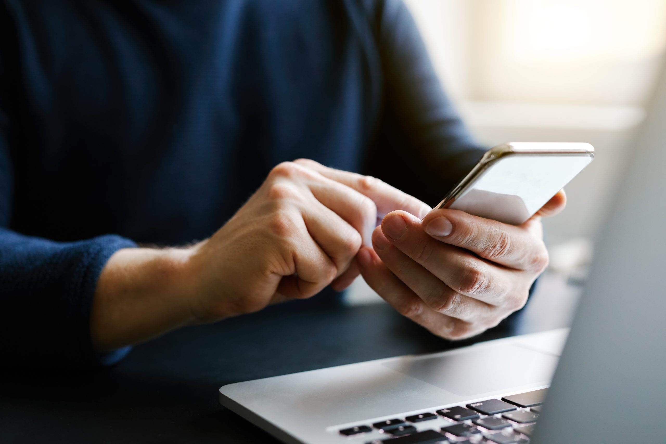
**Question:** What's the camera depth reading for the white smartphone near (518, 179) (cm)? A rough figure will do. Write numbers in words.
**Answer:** thirty-seven centimetres

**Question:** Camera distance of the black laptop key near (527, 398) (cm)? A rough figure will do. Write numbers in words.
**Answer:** thirty-eight centimetres

